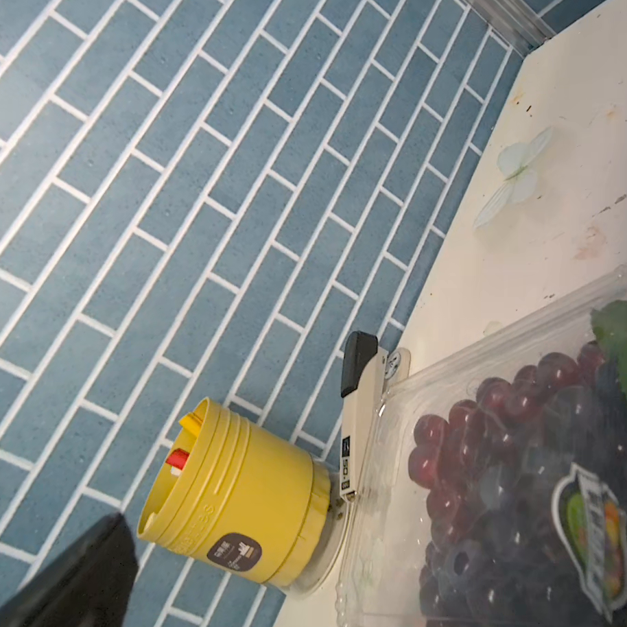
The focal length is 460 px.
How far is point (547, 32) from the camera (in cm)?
62.9
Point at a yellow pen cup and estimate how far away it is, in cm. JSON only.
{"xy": [241, 499], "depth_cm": 36.5}
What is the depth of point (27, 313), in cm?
42.0
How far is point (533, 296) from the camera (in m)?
0.354
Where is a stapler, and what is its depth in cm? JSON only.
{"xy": [359, 406], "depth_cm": 41.0}
